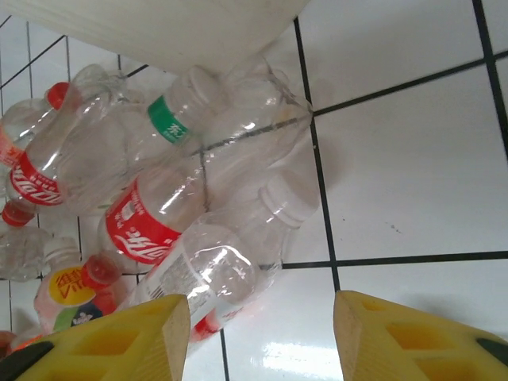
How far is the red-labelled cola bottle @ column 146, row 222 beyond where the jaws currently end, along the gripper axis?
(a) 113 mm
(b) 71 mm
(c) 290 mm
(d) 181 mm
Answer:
(a) 113 mm
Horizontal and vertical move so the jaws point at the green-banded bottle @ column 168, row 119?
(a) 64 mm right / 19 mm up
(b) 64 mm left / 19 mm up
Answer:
(b) 64 mm left / 19 mm up
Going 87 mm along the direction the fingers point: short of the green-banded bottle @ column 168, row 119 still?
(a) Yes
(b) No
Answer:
(a) Yes
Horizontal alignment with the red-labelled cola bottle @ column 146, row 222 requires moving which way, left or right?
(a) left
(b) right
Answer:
(a) left
